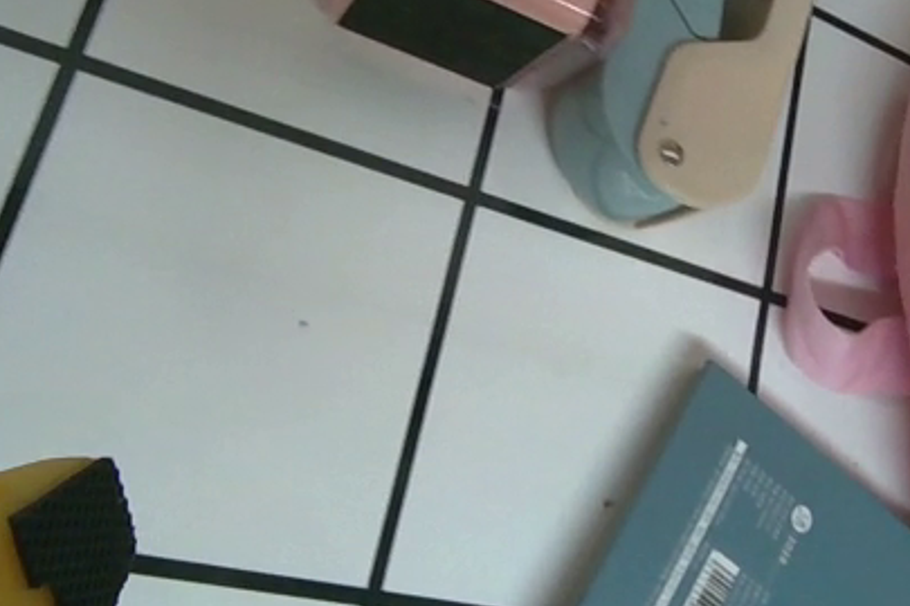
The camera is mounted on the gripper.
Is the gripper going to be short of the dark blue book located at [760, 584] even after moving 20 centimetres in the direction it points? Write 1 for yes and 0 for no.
0
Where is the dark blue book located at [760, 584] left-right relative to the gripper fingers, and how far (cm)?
Should be 5.8 centimetres right.
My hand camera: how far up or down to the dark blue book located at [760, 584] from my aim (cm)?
That's 13.1 centimetres down, gripper frame.
